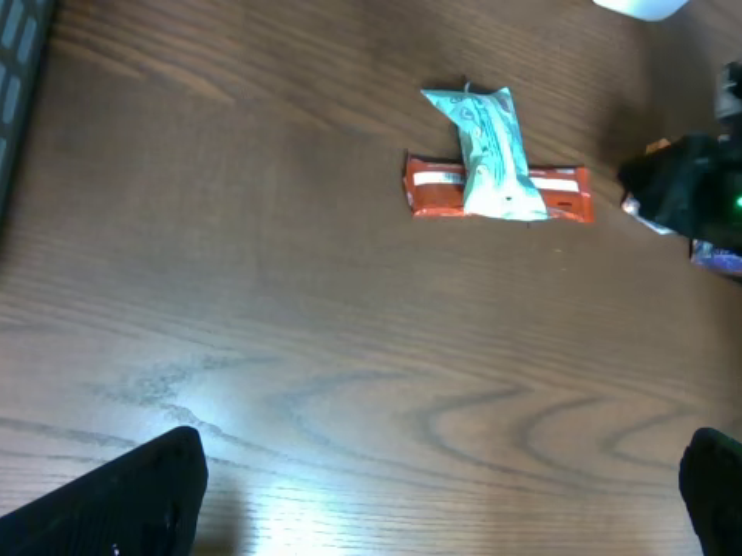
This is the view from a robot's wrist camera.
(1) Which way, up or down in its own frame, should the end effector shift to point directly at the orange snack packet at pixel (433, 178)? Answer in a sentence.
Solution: It's down.
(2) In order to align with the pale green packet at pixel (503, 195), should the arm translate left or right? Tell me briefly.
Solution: Right, as far as I can tell.
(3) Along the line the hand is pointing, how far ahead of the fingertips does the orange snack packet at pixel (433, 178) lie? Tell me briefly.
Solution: Looks like 13.1 in.
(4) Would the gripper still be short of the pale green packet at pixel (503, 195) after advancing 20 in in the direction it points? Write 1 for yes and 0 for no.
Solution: 0
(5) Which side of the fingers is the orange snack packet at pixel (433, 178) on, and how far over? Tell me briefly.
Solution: Should be 0.2 in left.
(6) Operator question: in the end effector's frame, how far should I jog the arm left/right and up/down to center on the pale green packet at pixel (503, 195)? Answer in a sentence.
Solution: The gripper should go 1.9 in right and 1.5 in down.
